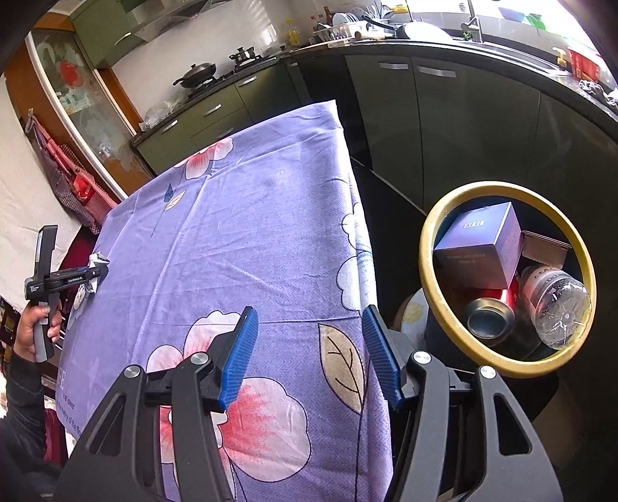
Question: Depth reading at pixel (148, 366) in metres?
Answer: Approximately 0.178 metres.

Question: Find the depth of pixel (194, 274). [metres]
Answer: Approximately 0.230 metres.

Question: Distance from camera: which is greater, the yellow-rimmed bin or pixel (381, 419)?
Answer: The yellow-rimmed bin.

